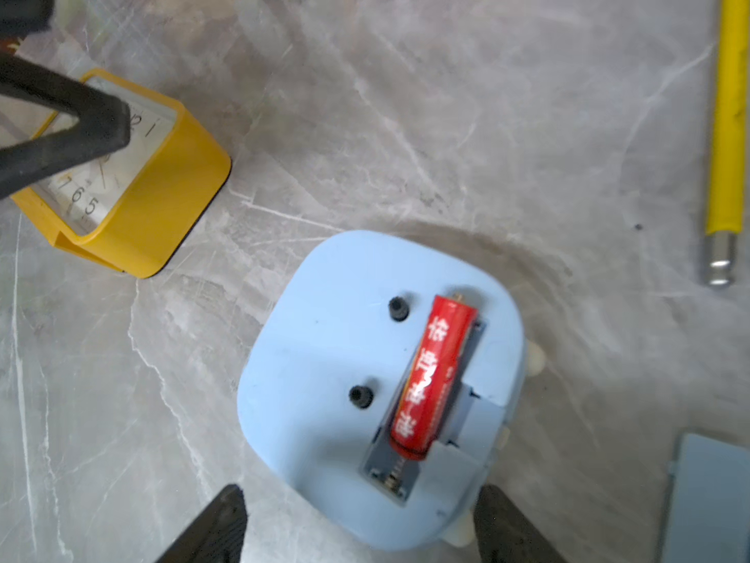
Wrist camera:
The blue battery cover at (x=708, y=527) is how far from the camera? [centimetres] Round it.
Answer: approx. 10 cm
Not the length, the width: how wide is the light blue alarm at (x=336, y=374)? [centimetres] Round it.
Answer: approx. 9 cm
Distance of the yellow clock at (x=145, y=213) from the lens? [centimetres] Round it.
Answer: approx. 20 cm
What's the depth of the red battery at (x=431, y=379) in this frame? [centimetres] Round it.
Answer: approx. 10 cm
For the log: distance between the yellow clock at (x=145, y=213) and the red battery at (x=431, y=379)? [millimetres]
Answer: approx. 188 mm
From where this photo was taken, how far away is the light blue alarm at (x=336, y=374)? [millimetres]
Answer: approx. 118 mm
